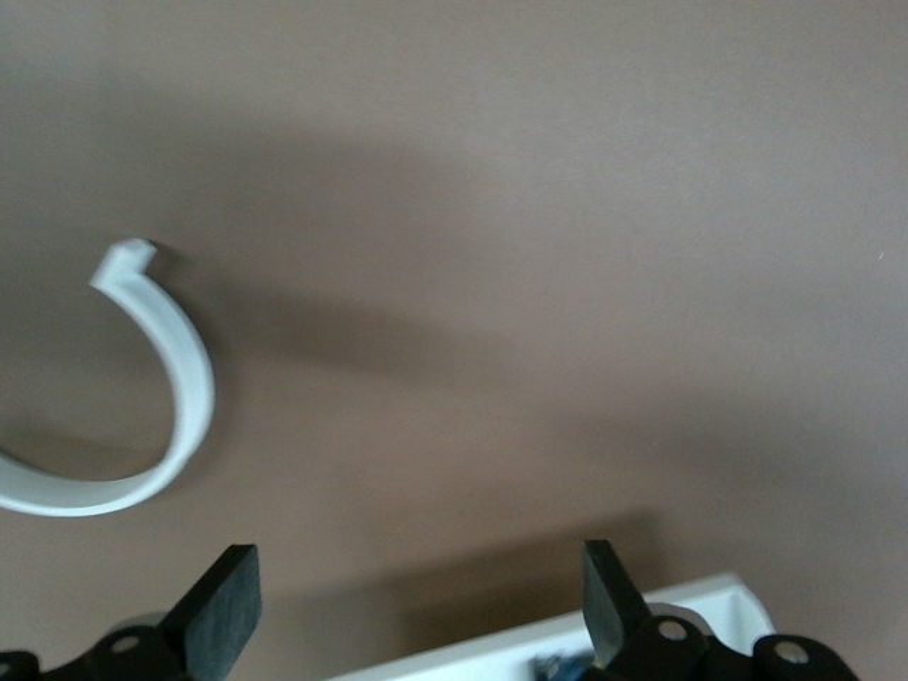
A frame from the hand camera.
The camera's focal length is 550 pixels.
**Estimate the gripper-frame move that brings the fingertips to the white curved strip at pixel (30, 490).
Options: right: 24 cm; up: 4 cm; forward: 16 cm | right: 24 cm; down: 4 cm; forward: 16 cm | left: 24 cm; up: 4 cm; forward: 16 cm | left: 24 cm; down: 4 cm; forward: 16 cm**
left: 24 cm; down: 4 cm; forward: 16 cm

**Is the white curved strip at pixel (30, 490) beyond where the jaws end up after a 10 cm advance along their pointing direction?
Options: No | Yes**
Yes

